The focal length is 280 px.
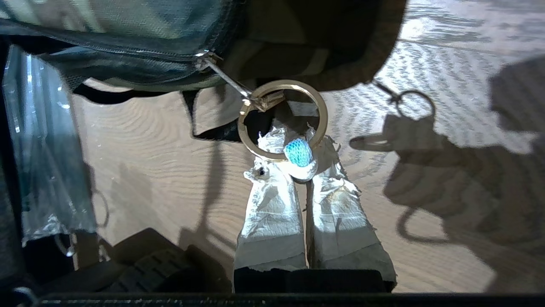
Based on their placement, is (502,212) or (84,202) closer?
(502,212)

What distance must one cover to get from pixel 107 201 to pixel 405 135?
0.574 meters

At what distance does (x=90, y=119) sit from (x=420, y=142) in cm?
56.5

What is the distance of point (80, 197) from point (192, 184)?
361 mm

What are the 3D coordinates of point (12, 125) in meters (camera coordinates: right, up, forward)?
(-0.512, 0.060, 0.533)

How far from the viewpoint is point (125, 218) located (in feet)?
1.769

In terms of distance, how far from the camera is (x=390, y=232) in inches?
10.26

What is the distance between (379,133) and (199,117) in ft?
0.746

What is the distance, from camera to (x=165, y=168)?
428 millimetres

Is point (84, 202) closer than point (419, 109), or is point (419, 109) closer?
point (419, 109)

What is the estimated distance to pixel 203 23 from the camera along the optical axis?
12.0cm

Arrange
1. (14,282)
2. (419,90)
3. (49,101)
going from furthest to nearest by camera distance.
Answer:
(49,101)
(14,282)
(419,90)

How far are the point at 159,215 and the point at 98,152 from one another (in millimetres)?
196

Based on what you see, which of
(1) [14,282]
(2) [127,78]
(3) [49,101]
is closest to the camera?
(2) [127,78]

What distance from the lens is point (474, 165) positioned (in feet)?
0.695

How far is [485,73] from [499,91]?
1.6 centimetres

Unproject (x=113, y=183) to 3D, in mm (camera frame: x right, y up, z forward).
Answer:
(-314, -54, 534)

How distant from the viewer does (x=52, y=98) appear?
0.531 metres

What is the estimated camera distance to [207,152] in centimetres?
36.9

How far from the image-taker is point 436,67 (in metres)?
0.211

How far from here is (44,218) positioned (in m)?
0.579

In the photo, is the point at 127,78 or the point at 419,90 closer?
the point at 127,78

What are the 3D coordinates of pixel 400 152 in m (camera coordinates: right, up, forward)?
(0.110, 0.002, 0.240)
